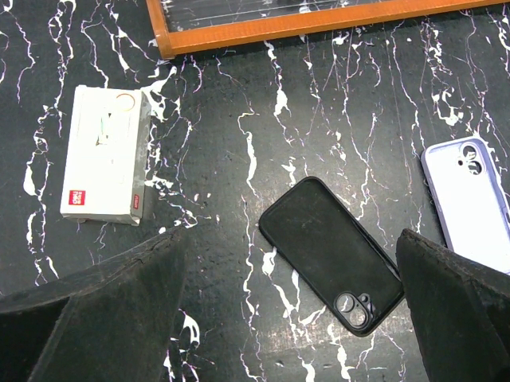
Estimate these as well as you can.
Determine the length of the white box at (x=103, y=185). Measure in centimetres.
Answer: 11.2 cm
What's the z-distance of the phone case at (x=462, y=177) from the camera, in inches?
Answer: 14.5 in
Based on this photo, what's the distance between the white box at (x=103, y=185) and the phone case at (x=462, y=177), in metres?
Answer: 0.348 m
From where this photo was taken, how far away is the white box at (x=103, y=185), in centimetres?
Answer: 28.1 cm
